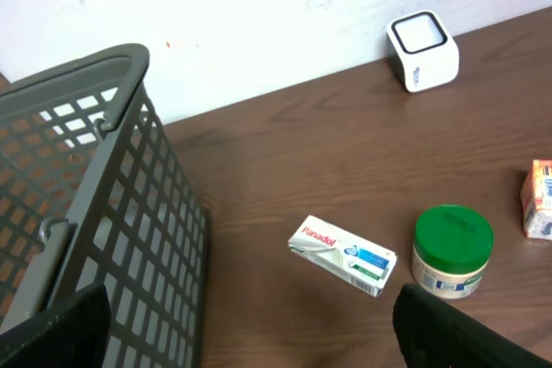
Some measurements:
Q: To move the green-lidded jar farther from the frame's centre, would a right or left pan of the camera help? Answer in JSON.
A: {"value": "left"}
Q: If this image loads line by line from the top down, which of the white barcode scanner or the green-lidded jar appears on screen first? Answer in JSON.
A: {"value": "the white barcode scanner"}
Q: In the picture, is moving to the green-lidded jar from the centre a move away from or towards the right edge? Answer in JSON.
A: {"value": "towards"}
